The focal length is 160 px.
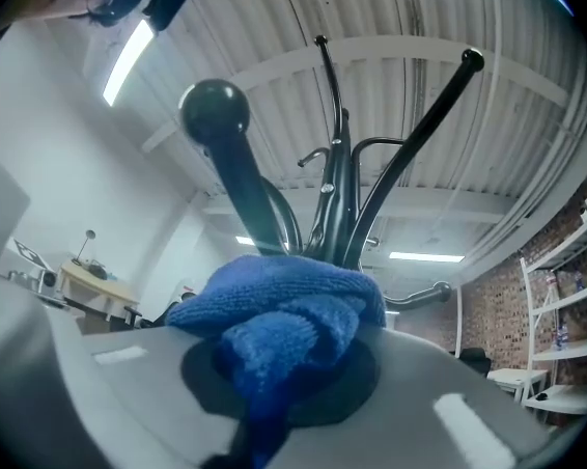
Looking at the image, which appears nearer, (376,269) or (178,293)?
(178,293)

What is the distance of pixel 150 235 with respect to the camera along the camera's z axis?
2.212 metres

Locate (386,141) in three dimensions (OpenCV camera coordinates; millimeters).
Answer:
(189, -185, 263)

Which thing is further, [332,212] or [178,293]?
[178,293]

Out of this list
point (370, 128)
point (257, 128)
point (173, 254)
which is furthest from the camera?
point (173, 254)

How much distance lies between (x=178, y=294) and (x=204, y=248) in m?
1.182

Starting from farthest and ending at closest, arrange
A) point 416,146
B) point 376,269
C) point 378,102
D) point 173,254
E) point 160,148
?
1. point 376,269
2. point 173,254
3. point 160,148
4. point 378,102
5. point 416,146

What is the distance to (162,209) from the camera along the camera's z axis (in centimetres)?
234.7

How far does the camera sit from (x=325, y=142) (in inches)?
61.77

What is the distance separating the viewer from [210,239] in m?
3.481

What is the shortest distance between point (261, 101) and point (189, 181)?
2.341 meters

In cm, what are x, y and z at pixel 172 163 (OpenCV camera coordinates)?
(-227.0, -133.3, 232.6)

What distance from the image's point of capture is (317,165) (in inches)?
73.59

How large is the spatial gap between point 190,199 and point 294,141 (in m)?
2.502

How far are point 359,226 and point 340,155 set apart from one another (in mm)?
108

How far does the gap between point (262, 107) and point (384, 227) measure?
2577mm

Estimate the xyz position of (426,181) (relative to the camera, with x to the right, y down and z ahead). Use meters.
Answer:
(1.658, -0.645, 1.558)

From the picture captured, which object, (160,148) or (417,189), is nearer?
(417,189)

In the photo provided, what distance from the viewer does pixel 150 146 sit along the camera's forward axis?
5.478ft

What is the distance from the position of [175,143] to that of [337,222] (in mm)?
3055

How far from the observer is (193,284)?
3123 mm

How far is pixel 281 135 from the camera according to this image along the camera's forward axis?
5.264ft

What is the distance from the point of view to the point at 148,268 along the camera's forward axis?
86.62 inches
